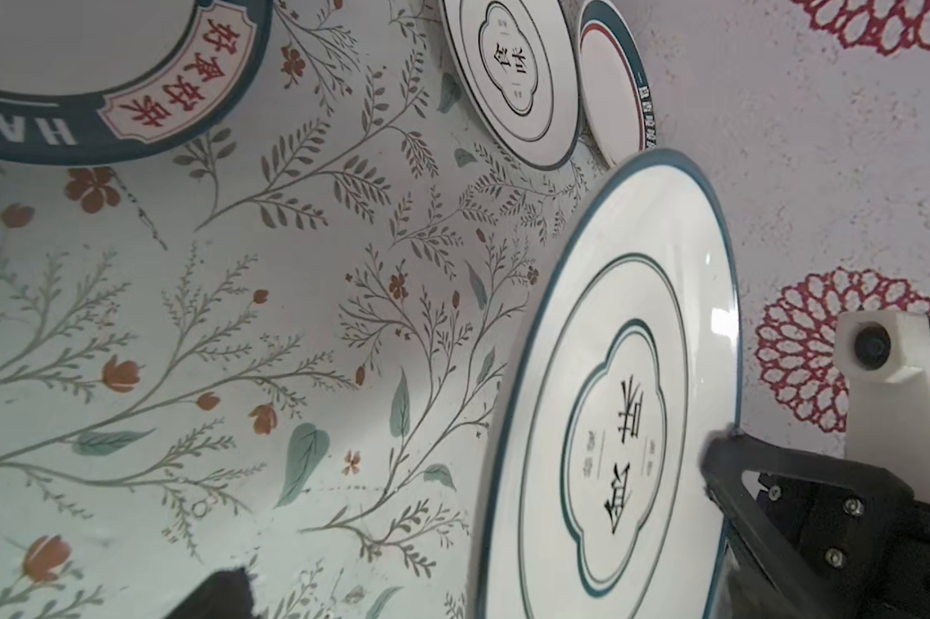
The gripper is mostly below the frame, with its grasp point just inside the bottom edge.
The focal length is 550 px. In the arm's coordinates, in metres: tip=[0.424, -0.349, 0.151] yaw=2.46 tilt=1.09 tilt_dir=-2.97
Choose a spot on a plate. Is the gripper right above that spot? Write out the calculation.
Plate: pixel (611, 447)
Going straight down, the gripper lands at: (466, 601)
Offset right in the picture ≈ 0.076 m
Offset up in the picture ≈ 0.024 m
Picture right, in the arm's axes = (cos(yaw), sin(yaw)) = (cos(2.46), sin(2.46)) = (-0.777, 0.630)
Picture up, in the arm's axes = (-sin(yaw), cos(yaw)) = (-0.630, -0.777)
Move = offset right × picture right + offset up × picture up = 0.076 × (-0.777, 0.630) + 0.024 × (-0.630, -0.777) = (-0.074, 0.029) m
Target = tip + move = (0.424, -0.349) + (-0.074, 0.029) = (0.350, -0.320) m
Distance to move = √((-0.074)² + 0.029²) = 0.079 m
Lined up (within 0.02 m)? 0.079 ≥ 0.02, so no
